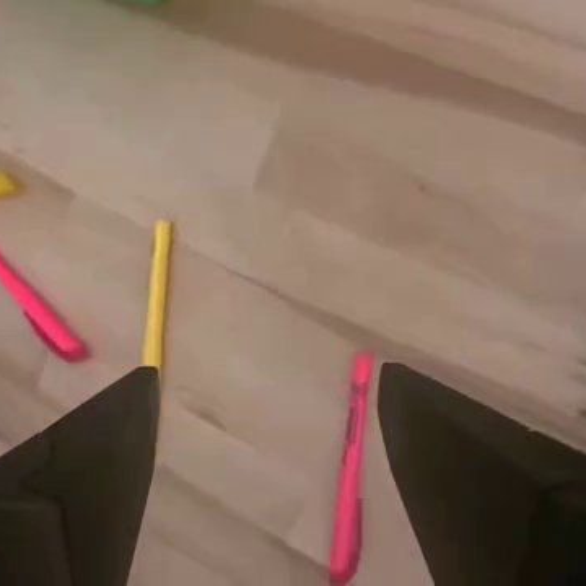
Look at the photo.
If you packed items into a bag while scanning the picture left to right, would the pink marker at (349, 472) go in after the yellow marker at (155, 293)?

yes

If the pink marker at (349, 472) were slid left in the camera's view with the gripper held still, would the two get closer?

yes

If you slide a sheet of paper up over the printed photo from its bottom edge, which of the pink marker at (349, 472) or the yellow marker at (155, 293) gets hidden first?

the pink marker

